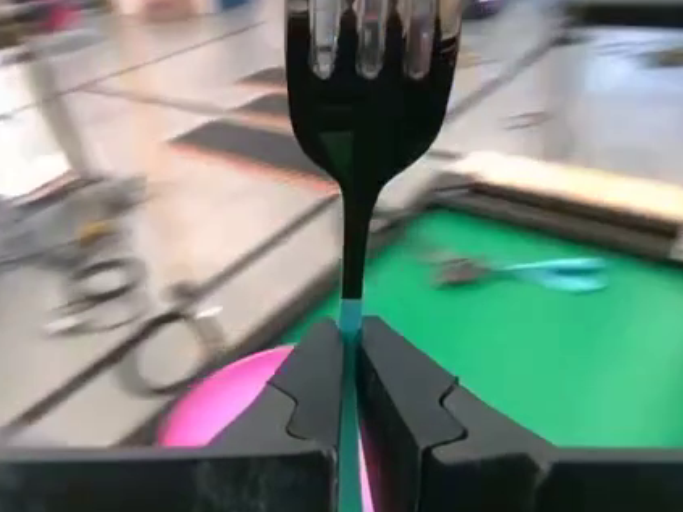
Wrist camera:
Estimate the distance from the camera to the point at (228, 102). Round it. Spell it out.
Twelve feet
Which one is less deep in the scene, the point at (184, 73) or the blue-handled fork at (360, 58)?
The blue-handled fork at (360, 58)
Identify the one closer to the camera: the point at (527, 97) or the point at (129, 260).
The point at (129, 260)
